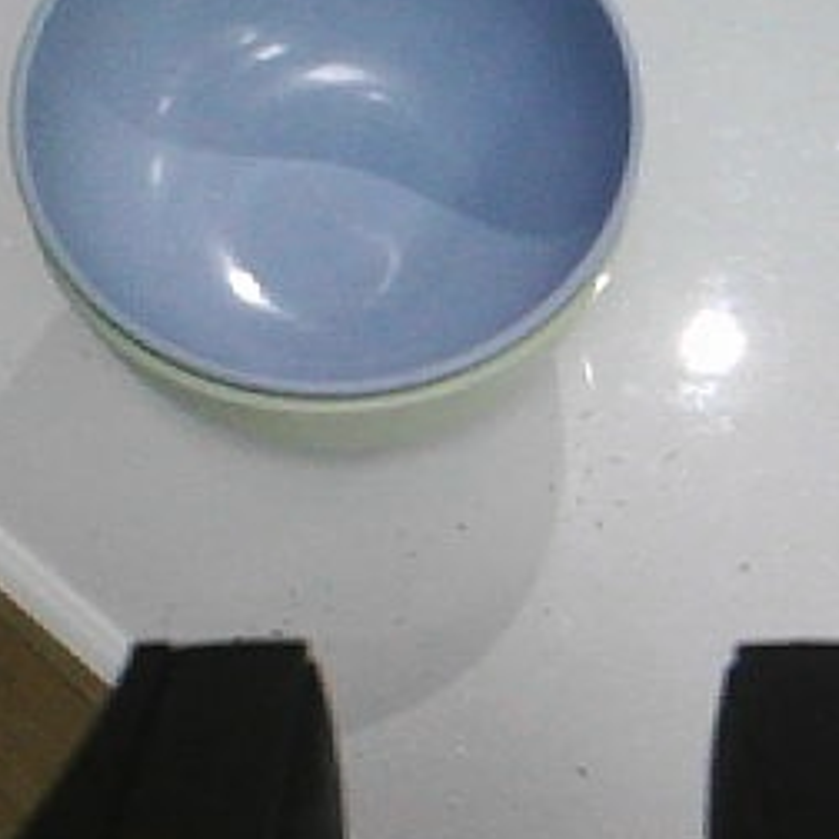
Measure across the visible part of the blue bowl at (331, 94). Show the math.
True span ~ 13.4 cm
Edge pixels: (14, 128), (634, 128)
Apparent span = 634 - 14 = 620 px
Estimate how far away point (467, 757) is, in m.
0.349
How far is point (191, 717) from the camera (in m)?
0.099
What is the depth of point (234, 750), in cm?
9.6
